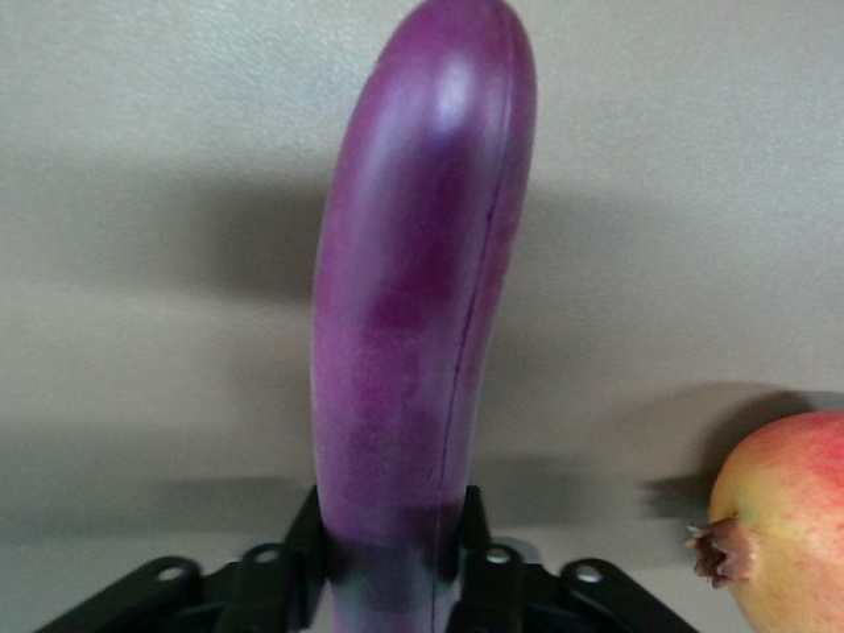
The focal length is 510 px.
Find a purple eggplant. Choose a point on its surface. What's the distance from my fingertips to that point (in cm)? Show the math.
Where the fingertips would meet: pixel (394, 515), depth ≈ 16.4 cm
Purple eggplant: pixel (423, 210), depth ≈ 9.0 cm
Ahead = object depth − fingertip depth = 9.0 − 16.4 = -7.4 cm
Right of the fingertips ≈ 1.0 cm
Down from the fingertips ≈ -8.2 cm
Total distance = √(ahead² + right² + down²) = √((-7.4)² + 1.0² + (-8.2)²) = 11.1 cm
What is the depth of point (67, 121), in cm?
11.7
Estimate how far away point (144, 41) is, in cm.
11.4
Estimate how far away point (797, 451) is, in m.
0.14
